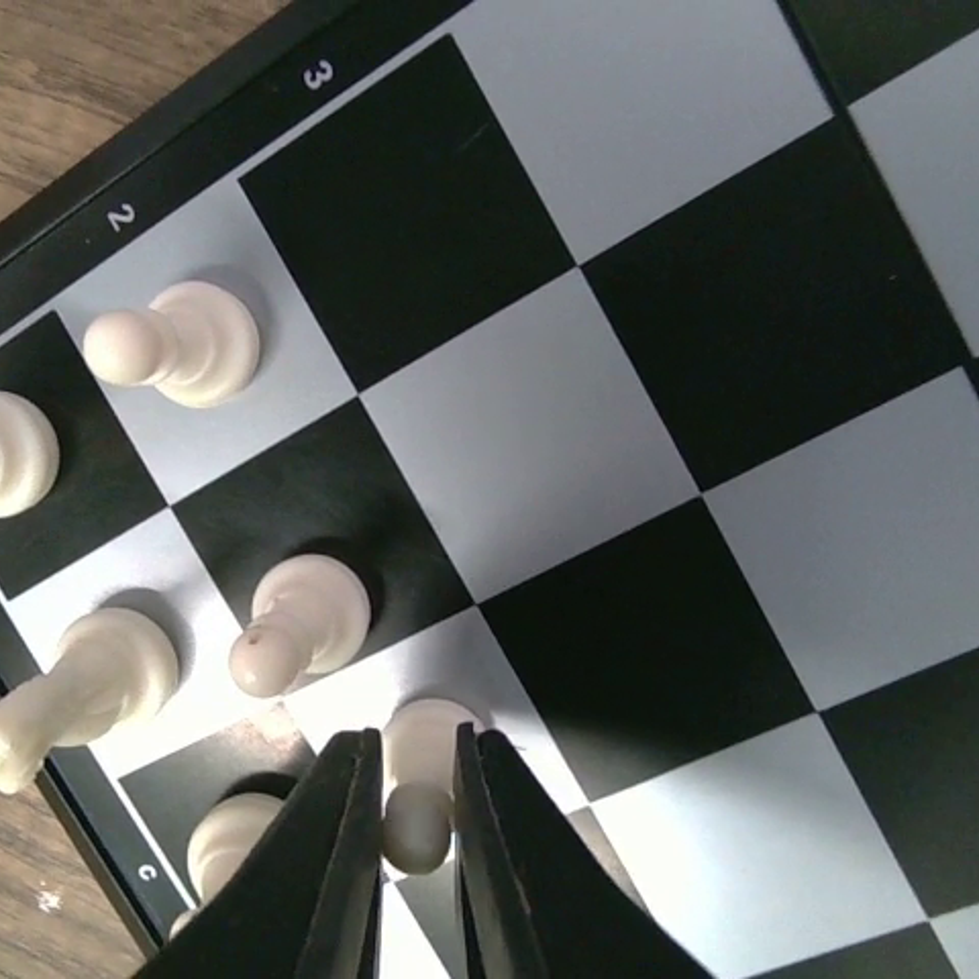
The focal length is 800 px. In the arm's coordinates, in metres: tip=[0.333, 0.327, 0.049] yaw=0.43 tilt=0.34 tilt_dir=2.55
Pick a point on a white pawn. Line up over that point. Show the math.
White pawn: at (419, 755)
Spot straight below the gripper: (417, 776)
Gap right in the picture ≈ -0.001 m
Gap up in the picture ≈ 0.000 m
Picture right, in the arm's axes = (cos(yaw), sin(yaw)) = (cos(0.43), sin(0.43)) = (0.909, 0.417)
Picture up, in the arm's axes = (-sin(yaw), cos(yaw)) = (-0.417, 0.909)
Move = gap right × picture right + gap up × picture up = -0.001 × (0.909, 0.417) + 0.000 × (-0.417, 0.909) = (-0.001, 0.000) m
Target = tip + move = (0.333, 0.327) + (-0.001, 0.000) = (0.332, 0.327) m
Length of the move = √((-0.001)² + 0.000²) = 0.001 m
Lined up before the move (within 0.02 m)? 0.001 < 0.02, so yes
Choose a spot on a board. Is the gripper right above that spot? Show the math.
Board: at (653, 408)
Spot straight below the gripper: (417, 776)
Gap right in the picture ≈ 0.026 m
Gap up in the picture ≈ 0.043 m
Picture right, in the arm's axes = (cos(yaw), sin(yaw)) = (cos(0.43), sin(0.43)) = (0.909, 0.417)
Picture up, in the arm's axes = (-sin(yaw), cos(yaw)) = (-0.417, 0.909)
Move = gap right × picture right + gap up × picture up = 0.026 × (0.909, 0.417) + 0.043 × (-0.417, 0.909) = (0.006, 0.050) m
Target = tip + move = (0.333, 0.327) + (0.006, 0.050) = (0.339, 0.377) m
Length of the move = √(0.006² + 0.050²) = 0.050 m
Lined up (within 0.02 m)? 0.050 ≥ 0.02, so no
